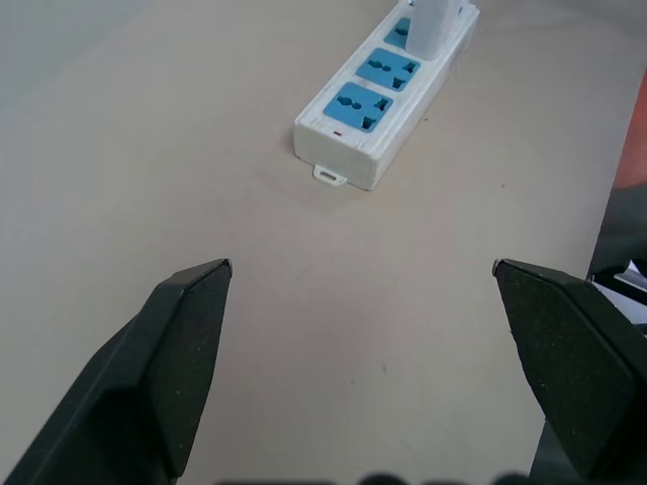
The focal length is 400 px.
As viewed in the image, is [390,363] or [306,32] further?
[306,32]

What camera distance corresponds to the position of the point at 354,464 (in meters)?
0.181

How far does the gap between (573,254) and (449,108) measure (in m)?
0.132

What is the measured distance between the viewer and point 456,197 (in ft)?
0.829

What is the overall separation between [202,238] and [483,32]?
286mm

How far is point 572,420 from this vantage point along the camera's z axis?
71 mm

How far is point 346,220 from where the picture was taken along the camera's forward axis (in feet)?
0.807

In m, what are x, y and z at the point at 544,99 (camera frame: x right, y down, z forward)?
(0.164, -0.108, 0.295)

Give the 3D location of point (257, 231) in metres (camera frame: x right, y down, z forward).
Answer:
(-0.040, -0.007, 0.243)

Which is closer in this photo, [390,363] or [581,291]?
[581,291]

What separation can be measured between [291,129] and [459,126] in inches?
4.66

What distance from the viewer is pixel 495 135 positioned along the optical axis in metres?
0.277

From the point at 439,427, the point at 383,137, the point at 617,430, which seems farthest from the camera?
the point at 383,137

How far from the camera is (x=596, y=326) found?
0.066 metres

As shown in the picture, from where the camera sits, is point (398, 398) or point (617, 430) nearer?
point (617, 430)

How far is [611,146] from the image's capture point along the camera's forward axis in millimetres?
274

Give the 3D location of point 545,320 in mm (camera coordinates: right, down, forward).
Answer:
(45, 16, 81)

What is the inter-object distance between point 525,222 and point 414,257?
7.4cm

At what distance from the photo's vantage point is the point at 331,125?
239 millimetres

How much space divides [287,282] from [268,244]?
2.8 centimetres

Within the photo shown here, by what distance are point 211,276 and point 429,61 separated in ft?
0.800

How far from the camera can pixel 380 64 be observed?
0.266 metres

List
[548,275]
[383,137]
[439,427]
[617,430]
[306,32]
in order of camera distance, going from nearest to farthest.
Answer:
[617,430]
[548,275]
[439,427]
[383,137]
[306,32]
